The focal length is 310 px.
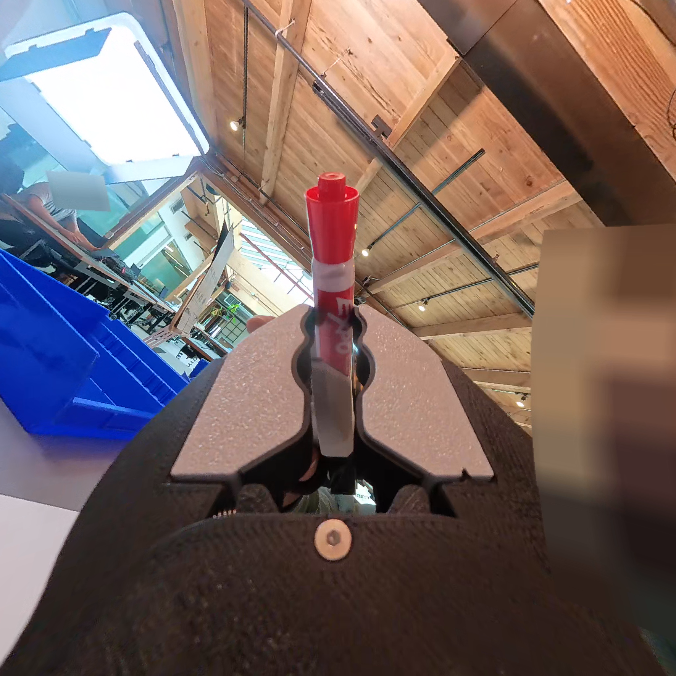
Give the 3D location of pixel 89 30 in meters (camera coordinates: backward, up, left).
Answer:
(-0.441, 0.455, 0.368)

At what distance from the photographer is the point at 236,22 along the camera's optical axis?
3028 mm

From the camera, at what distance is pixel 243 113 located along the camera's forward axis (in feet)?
13.429

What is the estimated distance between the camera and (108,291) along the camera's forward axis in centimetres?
378.7

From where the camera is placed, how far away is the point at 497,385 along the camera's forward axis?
4.811m

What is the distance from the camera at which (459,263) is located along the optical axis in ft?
12.311

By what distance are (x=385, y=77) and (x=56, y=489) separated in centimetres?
327.8

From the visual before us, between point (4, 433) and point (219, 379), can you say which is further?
point (4, 433)

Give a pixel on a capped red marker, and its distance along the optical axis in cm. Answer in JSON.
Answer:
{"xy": [331, 240], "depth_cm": 10.6}

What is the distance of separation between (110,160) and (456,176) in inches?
113.40

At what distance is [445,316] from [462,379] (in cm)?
502.0

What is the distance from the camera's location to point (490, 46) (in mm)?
1241

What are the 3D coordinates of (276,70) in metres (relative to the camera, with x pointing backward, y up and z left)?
(-2.838, 2.533, 0.577)

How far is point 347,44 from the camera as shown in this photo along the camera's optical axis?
2.488m

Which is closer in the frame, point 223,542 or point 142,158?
point 223,542

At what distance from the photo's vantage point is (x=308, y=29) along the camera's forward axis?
2608 millimetres

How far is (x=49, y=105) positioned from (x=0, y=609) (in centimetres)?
77.3

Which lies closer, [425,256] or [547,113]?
[547,113]
